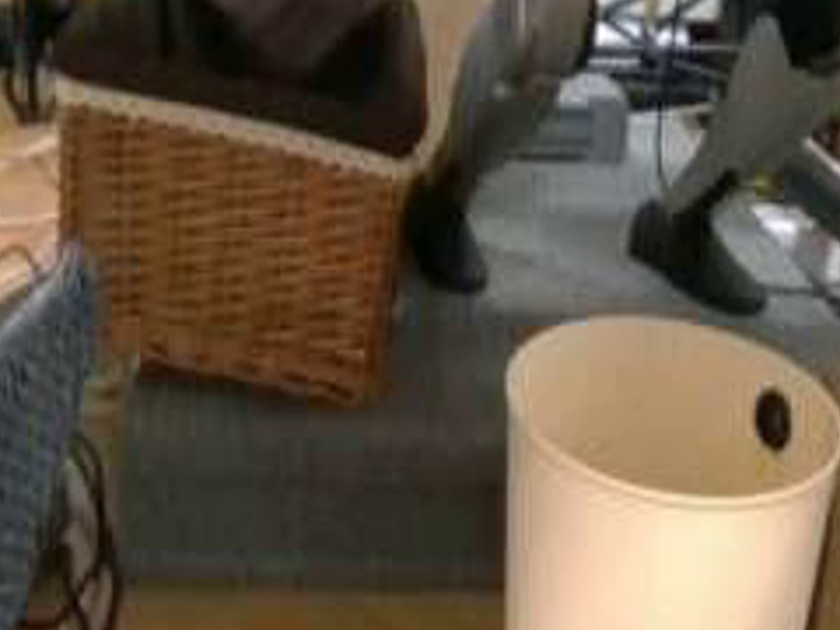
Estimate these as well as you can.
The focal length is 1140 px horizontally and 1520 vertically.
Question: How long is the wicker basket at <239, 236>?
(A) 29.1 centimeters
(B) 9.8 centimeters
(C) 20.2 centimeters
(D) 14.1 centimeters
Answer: A

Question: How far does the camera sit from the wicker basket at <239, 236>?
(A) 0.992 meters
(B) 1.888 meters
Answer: A

